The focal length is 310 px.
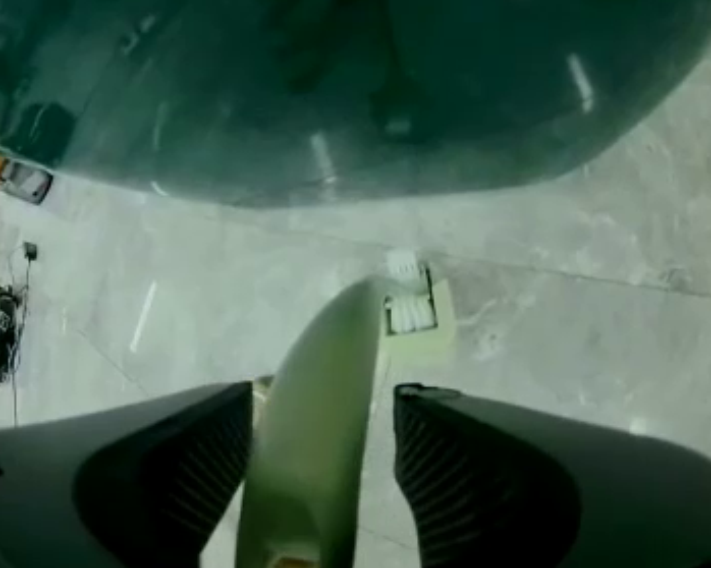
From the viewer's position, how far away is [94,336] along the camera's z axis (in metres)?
0.668

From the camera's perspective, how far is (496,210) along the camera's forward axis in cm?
42.5

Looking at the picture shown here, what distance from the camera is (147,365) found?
22.82 inches

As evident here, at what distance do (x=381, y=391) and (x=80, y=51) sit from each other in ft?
1.604

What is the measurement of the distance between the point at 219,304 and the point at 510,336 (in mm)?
484

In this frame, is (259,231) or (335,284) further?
(259,231)

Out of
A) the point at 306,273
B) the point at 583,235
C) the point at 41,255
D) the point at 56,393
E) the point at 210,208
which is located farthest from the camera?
the point at 41,255

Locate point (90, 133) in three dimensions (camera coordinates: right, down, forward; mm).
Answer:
(-276, -150, 228)

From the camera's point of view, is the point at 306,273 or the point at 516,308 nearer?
the point at 516,308

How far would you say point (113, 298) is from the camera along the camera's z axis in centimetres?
66.8

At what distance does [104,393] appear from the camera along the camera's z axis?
61.2 cm

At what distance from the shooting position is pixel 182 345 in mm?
557

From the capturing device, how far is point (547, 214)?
40.0 centimetres

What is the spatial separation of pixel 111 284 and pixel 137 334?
0.212m

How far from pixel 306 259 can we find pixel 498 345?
1.036ft

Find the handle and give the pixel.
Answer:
(308,475)

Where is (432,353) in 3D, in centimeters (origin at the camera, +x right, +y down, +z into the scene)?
(10.5, 9.5, 41.9)

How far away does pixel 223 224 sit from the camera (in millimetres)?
585
